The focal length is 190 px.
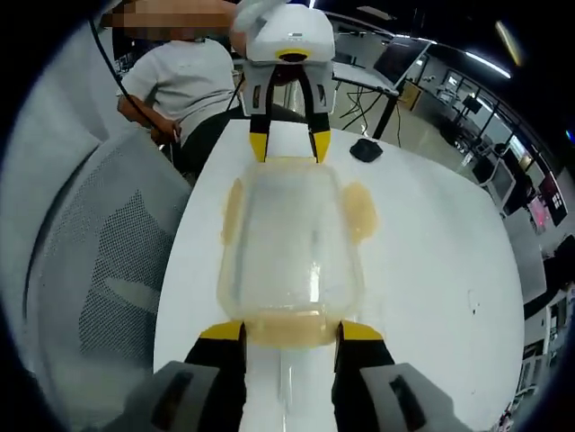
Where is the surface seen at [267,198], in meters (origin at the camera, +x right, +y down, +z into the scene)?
(-0.026, -0.037, 0.229)

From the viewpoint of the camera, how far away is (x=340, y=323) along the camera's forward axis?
103mm

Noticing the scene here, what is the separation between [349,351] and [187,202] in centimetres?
33.0

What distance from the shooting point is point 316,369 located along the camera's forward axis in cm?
18.7

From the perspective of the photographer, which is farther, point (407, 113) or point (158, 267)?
point (407, 113)

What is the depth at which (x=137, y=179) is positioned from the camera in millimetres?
201

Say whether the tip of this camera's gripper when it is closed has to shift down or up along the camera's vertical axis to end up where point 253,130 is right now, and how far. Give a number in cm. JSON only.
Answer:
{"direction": "up", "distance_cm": 16.9}

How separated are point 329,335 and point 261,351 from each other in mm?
132

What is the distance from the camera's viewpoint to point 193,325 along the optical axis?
0.646ft

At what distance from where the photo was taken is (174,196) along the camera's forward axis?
0.908 feet

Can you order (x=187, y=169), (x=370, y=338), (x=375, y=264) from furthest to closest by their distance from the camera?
(x=187, y=169) → (x=375, y=264) → (x=370, y=338)

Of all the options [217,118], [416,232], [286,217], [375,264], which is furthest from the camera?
[217,118]

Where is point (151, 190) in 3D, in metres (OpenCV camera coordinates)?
(-0.209, -0.059, 0.229)

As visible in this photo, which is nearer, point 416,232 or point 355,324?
point 355,324

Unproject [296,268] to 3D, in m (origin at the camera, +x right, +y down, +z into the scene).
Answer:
(0.007, 0.040, 0.190)

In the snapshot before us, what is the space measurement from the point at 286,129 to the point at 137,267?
437 mm

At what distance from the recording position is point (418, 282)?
0.262m

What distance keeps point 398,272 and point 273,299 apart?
21.7cm

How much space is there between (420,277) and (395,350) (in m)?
0.134

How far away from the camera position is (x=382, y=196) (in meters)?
0.349

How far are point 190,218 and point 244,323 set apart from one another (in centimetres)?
22.6

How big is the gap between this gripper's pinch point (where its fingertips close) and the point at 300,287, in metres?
0.052

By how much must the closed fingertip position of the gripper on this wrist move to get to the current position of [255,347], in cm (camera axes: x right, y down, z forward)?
(-5.1, 8.8, 6.7)

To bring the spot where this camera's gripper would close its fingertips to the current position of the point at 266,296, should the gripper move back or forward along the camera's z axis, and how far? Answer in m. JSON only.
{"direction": "forward", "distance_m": 0.045}

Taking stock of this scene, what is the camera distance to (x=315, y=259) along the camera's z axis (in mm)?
196

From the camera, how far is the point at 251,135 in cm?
19.7

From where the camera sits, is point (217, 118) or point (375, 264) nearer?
point (375, 264)
